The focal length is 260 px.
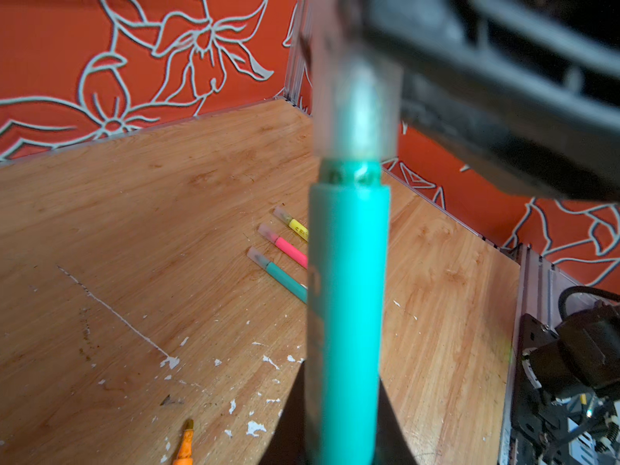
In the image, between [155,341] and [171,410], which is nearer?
[171,410]

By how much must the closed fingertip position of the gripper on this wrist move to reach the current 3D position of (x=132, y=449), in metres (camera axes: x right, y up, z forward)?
(-0.160, -0.127, 0.151)

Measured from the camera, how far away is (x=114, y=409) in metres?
0.26

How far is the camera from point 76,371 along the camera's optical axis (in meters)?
0.27

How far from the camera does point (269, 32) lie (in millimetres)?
619

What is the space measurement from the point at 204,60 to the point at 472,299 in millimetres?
675

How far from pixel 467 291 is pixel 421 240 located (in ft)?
0.39

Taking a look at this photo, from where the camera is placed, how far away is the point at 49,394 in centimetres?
25.8

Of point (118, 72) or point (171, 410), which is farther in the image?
point (118, 72)

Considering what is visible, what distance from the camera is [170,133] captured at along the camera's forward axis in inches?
20.49

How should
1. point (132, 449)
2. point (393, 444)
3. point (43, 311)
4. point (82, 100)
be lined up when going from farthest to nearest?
point (82, 100) → point (43, 311) → point (132, 449) → point (393, 444)

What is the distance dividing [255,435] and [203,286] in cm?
16.7

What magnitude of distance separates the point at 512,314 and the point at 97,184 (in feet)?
2.29

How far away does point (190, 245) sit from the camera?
1.251 feet

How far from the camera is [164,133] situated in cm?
51.3

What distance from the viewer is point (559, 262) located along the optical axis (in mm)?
551

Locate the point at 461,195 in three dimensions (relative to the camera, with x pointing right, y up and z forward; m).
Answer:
(0.382, 0.088, 0.622)

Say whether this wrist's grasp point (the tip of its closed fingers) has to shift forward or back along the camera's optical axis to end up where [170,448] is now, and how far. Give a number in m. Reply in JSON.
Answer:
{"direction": "forward", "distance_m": 0.156}

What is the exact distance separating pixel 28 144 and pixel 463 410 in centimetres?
70.9

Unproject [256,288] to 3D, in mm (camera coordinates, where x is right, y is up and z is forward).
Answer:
(-70, -70, 364)

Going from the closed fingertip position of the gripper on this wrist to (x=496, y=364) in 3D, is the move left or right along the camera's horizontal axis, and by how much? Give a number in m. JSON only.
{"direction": "right", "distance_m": 0.269}

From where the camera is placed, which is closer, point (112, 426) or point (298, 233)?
point (112, 426)

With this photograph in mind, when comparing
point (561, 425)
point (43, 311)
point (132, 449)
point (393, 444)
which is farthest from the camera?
point (561, 425)

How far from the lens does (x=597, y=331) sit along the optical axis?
0.28 meters

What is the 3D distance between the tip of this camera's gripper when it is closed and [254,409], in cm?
23.1

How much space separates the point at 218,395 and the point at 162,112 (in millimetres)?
508

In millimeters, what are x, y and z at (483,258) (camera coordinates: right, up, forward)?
(359, -49, 510)
